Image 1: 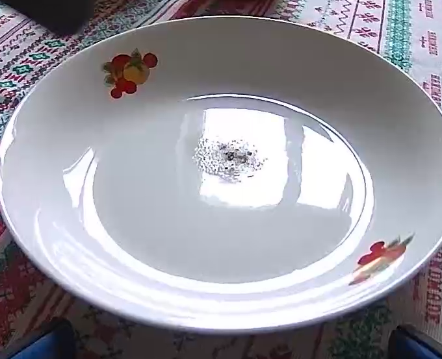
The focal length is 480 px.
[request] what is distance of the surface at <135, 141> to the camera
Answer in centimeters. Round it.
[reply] Maybe 22 centimetres.
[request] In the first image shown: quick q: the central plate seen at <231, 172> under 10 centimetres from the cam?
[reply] no
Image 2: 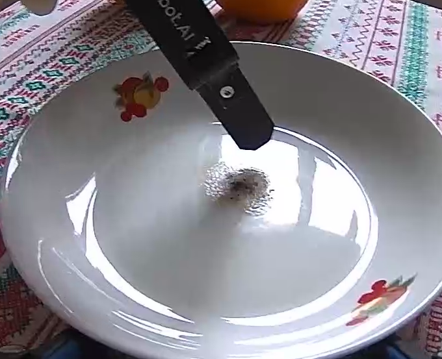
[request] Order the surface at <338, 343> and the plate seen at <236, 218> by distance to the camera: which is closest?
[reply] The surface at <338, 343> is closest.
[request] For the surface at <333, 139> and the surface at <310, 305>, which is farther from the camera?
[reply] The surface at <333, 139> sits farther back.
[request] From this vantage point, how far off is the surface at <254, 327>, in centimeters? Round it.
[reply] 14 centimetres, roughly.
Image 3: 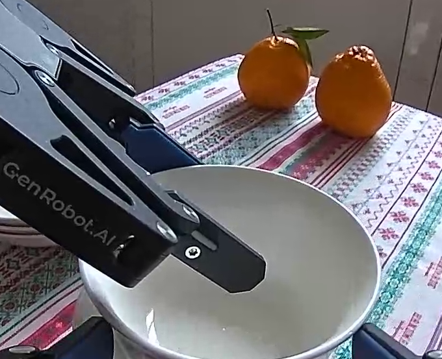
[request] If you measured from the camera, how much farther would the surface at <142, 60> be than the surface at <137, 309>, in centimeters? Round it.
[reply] About 132 centimetres further away.
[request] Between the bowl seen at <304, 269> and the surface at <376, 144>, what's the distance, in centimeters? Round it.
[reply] It comes to 33 centimetres.
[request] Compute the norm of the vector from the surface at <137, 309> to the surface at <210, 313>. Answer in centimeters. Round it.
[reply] 3 centimetres or so.
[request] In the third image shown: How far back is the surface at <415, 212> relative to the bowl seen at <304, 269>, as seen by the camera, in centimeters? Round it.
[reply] It's 20 centimetres deeper.
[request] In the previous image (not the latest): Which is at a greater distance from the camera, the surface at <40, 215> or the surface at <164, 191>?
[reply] It would be the surface at <164, 191>.
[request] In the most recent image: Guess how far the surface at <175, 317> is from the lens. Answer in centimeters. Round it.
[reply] It's 18 centimetres away.
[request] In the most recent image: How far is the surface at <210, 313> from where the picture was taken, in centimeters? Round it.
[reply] Maybe 19 centimetres.
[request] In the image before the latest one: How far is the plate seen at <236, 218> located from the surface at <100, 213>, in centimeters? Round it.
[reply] About 5 centimetres.
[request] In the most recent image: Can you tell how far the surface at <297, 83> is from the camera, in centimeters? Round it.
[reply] Around 51 centimetres.
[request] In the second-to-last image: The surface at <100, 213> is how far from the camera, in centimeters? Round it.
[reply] Close to 17 centimetres.
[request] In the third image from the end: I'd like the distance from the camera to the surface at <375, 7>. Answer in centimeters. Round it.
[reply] Close to 36 centimetres.
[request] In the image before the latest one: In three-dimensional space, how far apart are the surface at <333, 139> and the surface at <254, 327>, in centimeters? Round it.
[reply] I get 9 centimetres.
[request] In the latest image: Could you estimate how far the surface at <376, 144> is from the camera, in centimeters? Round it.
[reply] Around 48 centimetres.
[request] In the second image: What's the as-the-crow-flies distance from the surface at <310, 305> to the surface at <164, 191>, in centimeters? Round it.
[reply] Looks like 7 centimetres.
